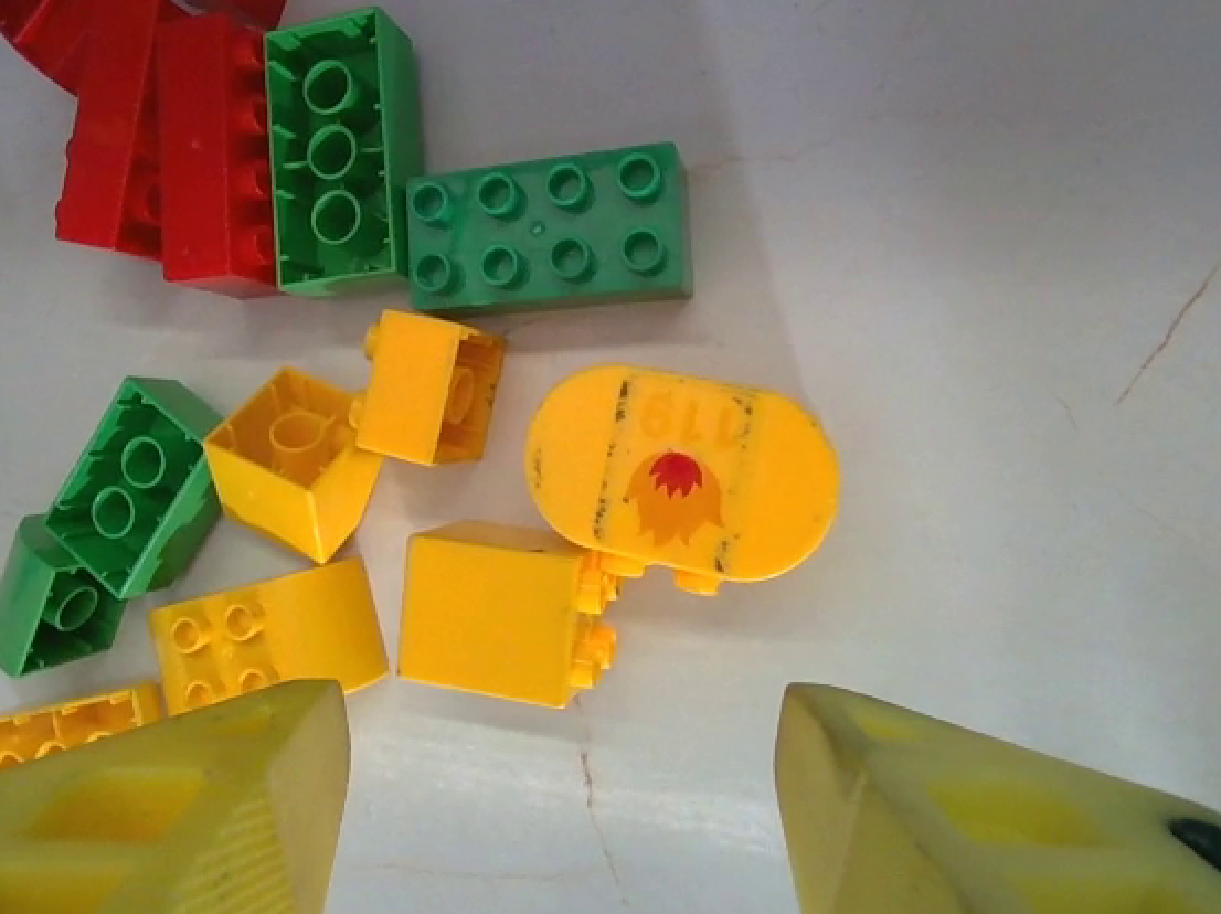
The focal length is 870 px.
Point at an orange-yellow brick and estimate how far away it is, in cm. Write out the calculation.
Location: (303, 625)
Edge pixels: (163, 670), (375, 618)
Span in pixels = √((375 - 163)² + (670 - 618)²) = 218 px
Actual span ≈ 5.6 cm
Depth = focal length · actual span / span in pixels = 870 · 5.6 / 218 = 22.3 cm
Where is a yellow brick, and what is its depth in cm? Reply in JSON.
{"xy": [504, 601], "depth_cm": 18.2}
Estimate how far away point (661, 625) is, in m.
0.204
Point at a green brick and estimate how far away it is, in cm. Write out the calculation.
Location: (343, 84)
Edge pixels: (273, 157), (420, 147)
Span in pixels = √((420 - 273)² + (157 - 147)²) = 147 px
Actual span ≈ 3.6 cm
Depth = focal length · actual span / span in pixels = 870 · 3.6 / 147 = 21.3 cm
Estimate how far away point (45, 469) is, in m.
0.255
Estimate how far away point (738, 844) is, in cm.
19.9
